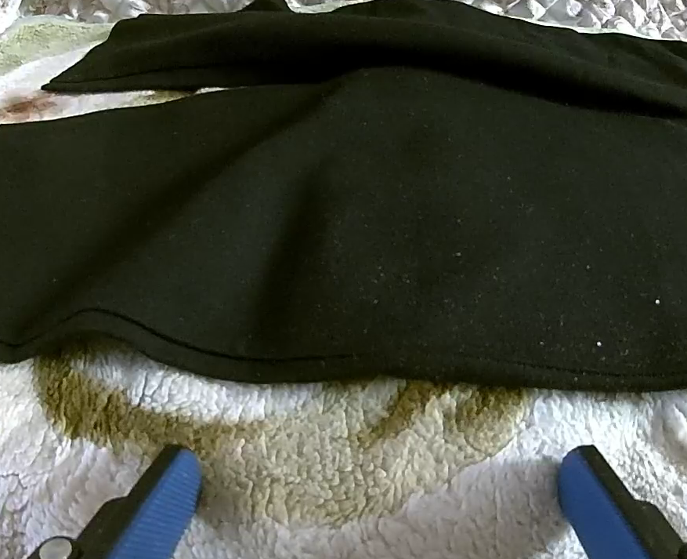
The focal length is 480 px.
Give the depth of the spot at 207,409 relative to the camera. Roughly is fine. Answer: Roughly 0.12 m
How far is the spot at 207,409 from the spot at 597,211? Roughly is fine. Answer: Roughly 0.15 m
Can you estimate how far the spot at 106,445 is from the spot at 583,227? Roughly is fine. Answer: Roughly 0.17 m
